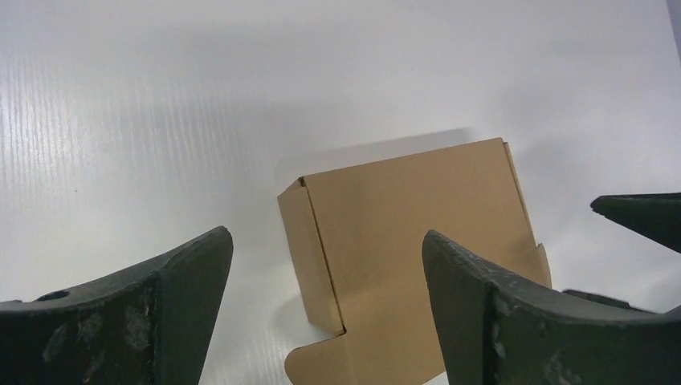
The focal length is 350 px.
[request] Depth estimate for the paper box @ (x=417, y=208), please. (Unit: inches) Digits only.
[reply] 9.0
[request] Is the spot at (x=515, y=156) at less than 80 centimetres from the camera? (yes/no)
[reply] Yes
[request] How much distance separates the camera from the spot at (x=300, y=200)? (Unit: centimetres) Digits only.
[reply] 20.0
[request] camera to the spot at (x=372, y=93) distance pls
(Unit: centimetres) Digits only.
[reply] 28.9
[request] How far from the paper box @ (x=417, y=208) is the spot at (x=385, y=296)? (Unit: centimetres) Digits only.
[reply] 6.1
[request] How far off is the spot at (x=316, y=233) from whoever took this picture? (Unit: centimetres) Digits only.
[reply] 19.9
